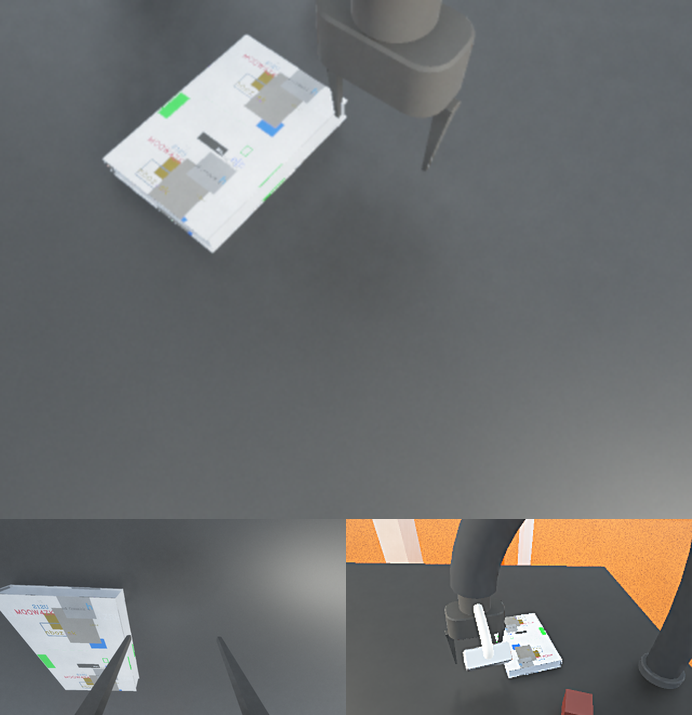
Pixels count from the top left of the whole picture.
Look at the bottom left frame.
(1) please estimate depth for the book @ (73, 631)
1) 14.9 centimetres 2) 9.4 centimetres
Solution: 1
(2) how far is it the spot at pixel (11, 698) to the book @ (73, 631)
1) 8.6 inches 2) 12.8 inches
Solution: 2
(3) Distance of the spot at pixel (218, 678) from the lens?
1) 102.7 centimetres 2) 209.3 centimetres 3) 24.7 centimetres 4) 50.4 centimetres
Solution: 3
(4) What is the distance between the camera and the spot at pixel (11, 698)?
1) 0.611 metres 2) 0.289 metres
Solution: 2
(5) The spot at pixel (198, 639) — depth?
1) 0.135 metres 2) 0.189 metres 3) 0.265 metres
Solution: 2
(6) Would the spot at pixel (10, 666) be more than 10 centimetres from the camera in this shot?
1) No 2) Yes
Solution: 2
